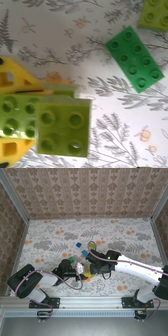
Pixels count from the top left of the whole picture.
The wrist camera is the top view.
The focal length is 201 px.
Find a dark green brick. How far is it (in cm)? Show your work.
Location: (134, 65)
Edges: (117, 34), (152, 85)
Size in the image = √((152 − 117)² + (85 − 34)²) = 62 px
Real size ≈ 6.3 cm
Depth = focal length × real size ÷ size in the image = 201 × 6.3 ÷ 62 = 20.4 cm
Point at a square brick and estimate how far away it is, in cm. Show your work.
Location: (62, 131)
Edges: (35, 123), (89, 127)
Size in the image = √((89 − 35)² + (127 − 123)²) = 54 px
Real size ≈ 3.1 cm
Depth = focal length × real size ÷ size in the image = 201 × 3.1 ÷ 54 = 11.5 cm
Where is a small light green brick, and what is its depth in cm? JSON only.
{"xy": [160, 11], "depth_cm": 19.3}
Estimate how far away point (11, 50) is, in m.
0.24
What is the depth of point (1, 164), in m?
0.15
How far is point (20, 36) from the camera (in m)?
0.23
